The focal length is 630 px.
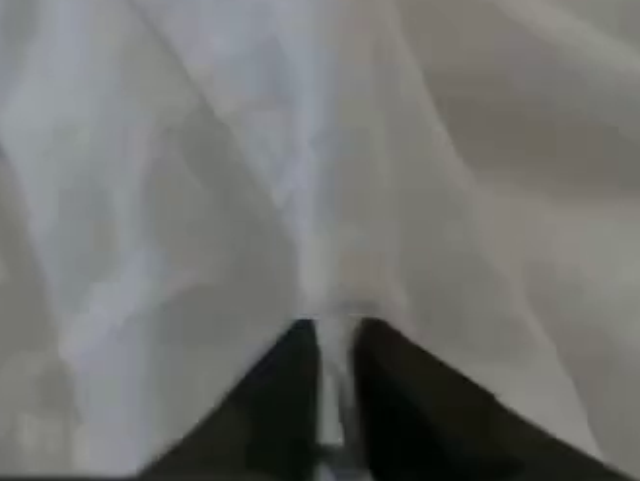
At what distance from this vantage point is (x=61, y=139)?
0.151m

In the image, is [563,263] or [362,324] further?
[563,263]

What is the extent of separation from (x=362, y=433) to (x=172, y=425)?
64mm

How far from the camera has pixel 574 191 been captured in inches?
6.61

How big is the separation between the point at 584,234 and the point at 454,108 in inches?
1.81

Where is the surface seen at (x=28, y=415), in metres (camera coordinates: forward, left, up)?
(0.143, 0.068, -0.041)

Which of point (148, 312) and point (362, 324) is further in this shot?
point (148, 312)

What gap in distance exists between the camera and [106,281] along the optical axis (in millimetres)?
146

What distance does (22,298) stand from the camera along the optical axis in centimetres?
14.9

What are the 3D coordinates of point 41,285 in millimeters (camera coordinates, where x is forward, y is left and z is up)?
(150, 68, -11)

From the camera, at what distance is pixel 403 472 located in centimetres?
7.4

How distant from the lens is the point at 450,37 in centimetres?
16.5

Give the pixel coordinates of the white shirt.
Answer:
(331,291)

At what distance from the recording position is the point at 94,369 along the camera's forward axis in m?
0.143

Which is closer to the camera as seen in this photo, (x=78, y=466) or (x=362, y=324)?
(x=362, y=324)

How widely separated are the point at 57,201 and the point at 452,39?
0.355 feet

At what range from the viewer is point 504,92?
16.5 centimetres

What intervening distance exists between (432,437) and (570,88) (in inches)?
5.01
